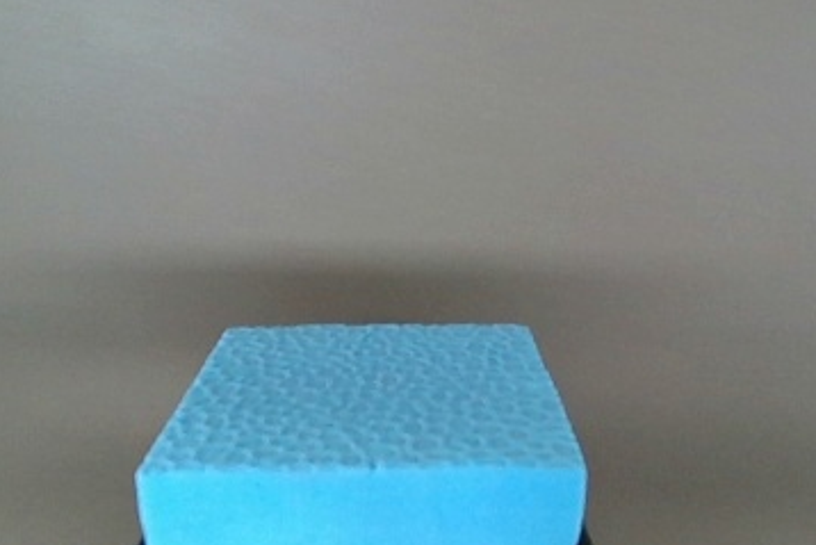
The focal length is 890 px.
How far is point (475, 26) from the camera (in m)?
0.299
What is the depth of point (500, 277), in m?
0.309
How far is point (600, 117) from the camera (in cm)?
30.7
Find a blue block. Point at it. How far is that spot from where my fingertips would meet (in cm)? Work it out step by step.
Where the fingertips would meet: at (375, 521), depth ≈ 16.4 cm
Blue block: at (361, 491), depth ≈ 12.1 cm
Forward = object depth - fingertip depth = 12.1 - 16.4 = -4.3 cm
Right of the fingertips ≈ 0.1 cm
Down from the fingertips ≈ -2.1 cm
Straight-line distance = √(forward² + right² + down²) = √((-4.3)² + 0.1² + (-2.1)²) = 4.8 cm
